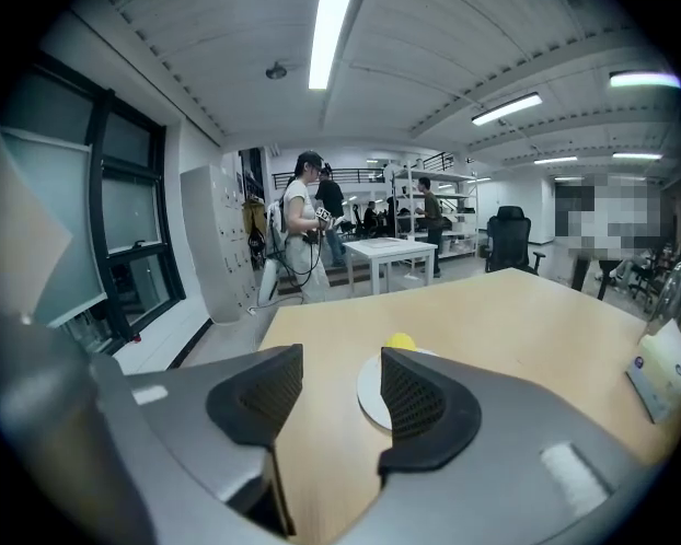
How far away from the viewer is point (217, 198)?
1507mm

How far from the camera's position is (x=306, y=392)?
21.6cm

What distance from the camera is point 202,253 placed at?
1.544m

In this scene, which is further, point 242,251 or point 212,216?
point 242,251

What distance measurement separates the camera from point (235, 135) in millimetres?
2103

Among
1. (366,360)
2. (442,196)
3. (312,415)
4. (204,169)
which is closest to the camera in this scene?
(312,415)

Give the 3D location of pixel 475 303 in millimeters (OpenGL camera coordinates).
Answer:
(369, -89, -372)

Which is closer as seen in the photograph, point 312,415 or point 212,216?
point 312,415

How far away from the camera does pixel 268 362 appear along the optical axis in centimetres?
7.7

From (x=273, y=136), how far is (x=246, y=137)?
1.579 ft

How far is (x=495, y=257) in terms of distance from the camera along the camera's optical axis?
56.77 inches

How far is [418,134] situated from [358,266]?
9.582 feet

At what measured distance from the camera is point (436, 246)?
3.863ft

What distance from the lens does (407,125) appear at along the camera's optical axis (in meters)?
2.360

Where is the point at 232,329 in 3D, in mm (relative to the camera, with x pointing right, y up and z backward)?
(-1236, -666, -1663)

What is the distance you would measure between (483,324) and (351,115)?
3306mm

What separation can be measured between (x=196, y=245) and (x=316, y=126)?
2.721 metres

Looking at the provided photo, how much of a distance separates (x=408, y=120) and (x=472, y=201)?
2.402 m

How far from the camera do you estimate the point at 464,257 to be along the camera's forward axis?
125.60 inches

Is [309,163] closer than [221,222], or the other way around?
[309,163]

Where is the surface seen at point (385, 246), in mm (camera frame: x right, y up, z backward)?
(367, 207, -1291)

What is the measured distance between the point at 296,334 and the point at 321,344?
0.243ft

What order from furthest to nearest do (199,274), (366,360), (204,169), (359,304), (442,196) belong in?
(442,196) → (199,274) → (204,169) → (359,304) → (366,360)
